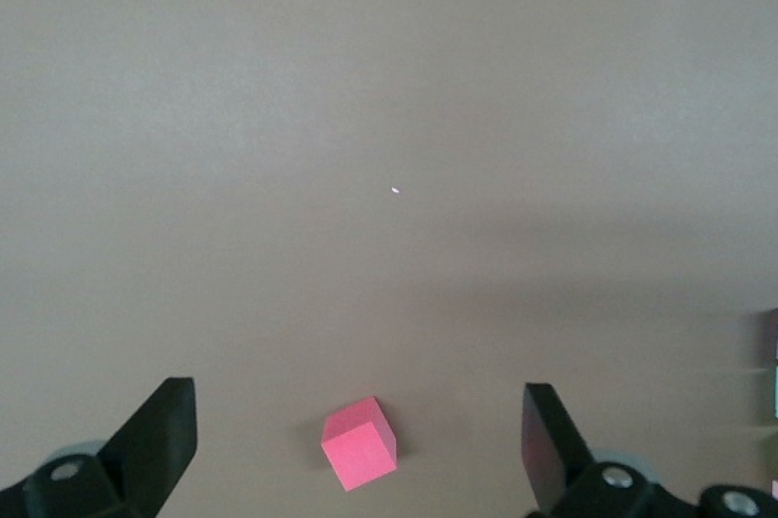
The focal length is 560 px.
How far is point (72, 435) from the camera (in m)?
0.631
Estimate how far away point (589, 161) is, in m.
0.616
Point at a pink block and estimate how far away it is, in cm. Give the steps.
Location: (359, 442)
Edges: (342, 409), (376, 477)
Span in pixels = √((376 − 342)² + (477 − 409)²) = 76 px
Real span ≈ 8.0 cm
Distance from the camera = focal length × real span / span in pixels = 560 × 8.0 / 76 = 58.9 cm
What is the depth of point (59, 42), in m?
0.596
